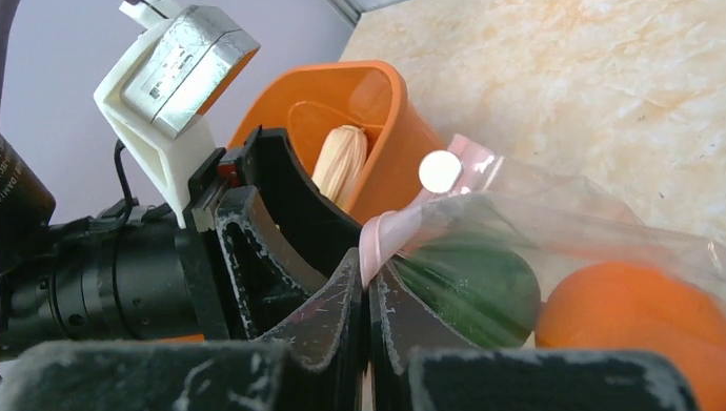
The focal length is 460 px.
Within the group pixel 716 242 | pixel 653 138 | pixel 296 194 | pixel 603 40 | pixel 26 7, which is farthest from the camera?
pixel 26 7

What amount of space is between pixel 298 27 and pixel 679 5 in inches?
24.63

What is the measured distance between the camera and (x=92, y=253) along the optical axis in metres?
0.185

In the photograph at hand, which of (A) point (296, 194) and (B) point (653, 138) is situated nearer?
(A) point (296, 194)

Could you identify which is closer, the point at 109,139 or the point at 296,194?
the point at 296,194

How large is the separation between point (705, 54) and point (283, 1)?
26.57 inches

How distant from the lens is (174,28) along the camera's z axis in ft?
0.497

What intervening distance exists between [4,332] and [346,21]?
86.6cm

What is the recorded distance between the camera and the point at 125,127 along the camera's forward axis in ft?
0.508

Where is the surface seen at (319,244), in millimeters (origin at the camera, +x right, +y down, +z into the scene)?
(-23, 21, 244)

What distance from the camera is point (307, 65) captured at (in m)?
0.525

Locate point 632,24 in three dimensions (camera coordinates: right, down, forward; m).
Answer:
(0.285, -0.191, 0.460)

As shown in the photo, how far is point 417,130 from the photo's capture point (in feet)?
1.329

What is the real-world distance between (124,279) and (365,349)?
0.119 m

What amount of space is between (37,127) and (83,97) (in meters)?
0.071

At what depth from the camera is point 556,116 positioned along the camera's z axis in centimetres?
47.3

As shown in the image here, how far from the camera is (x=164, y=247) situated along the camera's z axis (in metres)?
0.184

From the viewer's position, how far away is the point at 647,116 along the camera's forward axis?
40.6 centimetres

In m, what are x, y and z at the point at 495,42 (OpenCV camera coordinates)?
(0.175, -0.216, 0.590)

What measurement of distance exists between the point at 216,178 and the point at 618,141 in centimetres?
37.9

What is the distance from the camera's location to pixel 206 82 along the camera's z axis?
6.11 inches

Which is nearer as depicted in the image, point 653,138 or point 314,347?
point 314,347

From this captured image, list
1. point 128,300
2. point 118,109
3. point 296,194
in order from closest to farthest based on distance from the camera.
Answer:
point 118,109
point 128,300
point 296,194
